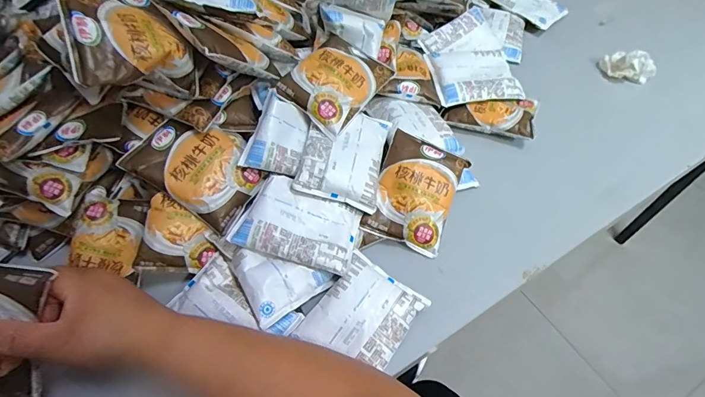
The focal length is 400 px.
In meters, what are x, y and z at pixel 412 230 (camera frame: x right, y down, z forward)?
(0.068, 0.036, 0.449)

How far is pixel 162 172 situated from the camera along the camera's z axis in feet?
1.349

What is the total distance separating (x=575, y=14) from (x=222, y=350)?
0.781 m

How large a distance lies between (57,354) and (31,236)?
255 millimetres

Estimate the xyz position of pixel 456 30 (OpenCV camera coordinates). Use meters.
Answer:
(0.160, -0.259, 0.613)

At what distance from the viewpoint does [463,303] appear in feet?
1.393

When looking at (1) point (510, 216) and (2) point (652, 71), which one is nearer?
(1) point (510, 216)

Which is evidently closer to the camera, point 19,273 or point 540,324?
point 19,273

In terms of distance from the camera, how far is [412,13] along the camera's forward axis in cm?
64.1

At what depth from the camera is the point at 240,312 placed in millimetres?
403

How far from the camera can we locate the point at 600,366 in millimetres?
1151

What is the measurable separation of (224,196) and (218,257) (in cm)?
6.8

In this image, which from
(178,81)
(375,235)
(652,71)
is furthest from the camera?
(652,71)

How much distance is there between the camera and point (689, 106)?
0.571 m

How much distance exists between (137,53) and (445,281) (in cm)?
38.0

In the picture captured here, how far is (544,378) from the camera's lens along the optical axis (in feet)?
3.657

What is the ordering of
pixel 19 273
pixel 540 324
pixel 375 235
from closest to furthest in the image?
pixel 19 273
pixel 375 235
pixel 540 324

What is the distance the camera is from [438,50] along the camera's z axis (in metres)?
0.598

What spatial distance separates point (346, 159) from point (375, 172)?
3.8 centimetres

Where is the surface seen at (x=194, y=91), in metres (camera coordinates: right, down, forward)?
(-0.162, -0.110, 0.407)

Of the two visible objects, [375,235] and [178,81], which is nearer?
[178,81]

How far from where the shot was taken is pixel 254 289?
398mm

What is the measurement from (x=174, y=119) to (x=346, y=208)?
214mm
